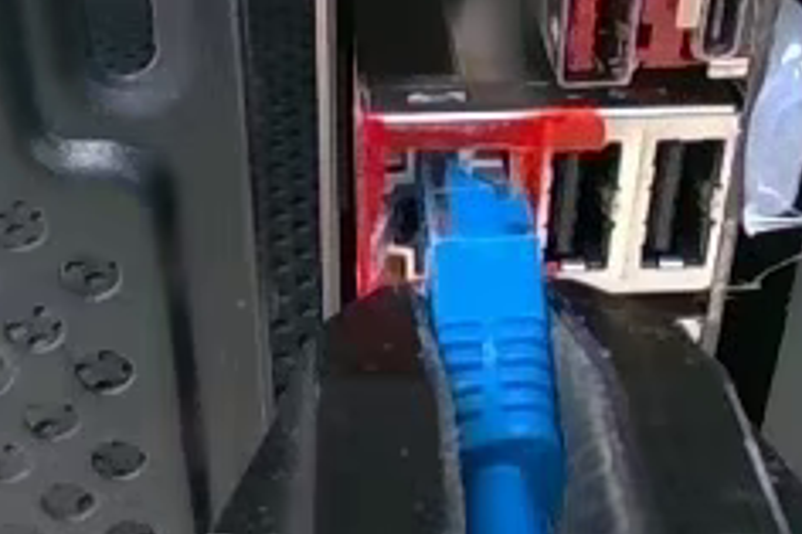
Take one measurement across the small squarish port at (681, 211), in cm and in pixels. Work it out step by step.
Actual size: about 1.1 cm
Opposite edges: (674, 267), (690, 142)
Apparent size = sqrt((690 - 674)^2 + (267 - 142)^2) = 126 px
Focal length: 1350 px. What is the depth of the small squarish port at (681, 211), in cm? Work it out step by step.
Distance from the camera = focal length * actual size / apparent size = 1350 * 1.1 / 126 = 11.8 cm
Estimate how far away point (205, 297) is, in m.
0.120
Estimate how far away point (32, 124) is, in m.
0.110
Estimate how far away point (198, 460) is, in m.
0.132
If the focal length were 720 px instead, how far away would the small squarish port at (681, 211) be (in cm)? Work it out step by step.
Distance from the camera = focal length * actual size / apparent size = 720 * 1.1 / 126 = 6.3 cm
